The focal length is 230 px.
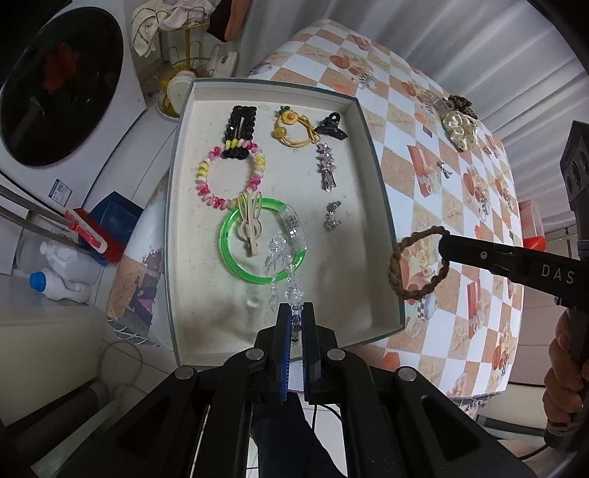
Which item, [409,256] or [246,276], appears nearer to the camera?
[246,276]

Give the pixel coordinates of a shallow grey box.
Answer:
(379, 206)

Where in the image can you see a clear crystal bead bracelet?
(283, 264)

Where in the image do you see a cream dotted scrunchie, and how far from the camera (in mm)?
[460,128], 340 mm

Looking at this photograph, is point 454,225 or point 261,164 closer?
point 261,164

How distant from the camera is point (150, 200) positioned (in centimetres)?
19.8

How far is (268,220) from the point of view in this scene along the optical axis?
212 mm

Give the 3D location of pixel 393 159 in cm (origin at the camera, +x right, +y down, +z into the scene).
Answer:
(14.0, -13.3, 29.0)

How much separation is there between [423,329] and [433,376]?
0.08 metres

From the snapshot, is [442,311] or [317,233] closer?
[317,233]

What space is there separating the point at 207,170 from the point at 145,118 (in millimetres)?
967

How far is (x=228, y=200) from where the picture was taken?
0.20 metres

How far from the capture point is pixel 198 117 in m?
0.21

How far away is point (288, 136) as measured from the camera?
9.35 inches

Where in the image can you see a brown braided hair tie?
(395,264)

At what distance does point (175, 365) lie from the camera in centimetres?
62.7

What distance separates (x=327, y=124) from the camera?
0.25m

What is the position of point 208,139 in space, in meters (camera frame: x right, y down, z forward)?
(-0.096, -0.121, 0.211)

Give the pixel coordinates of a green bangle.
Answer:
(226, 255)

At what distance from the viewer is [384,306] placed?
8.98 inches

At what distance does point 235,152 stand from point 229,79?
10.0cm

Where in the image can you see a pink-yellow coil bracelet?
(206, 184)

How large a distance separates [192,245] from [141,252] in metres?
0.06
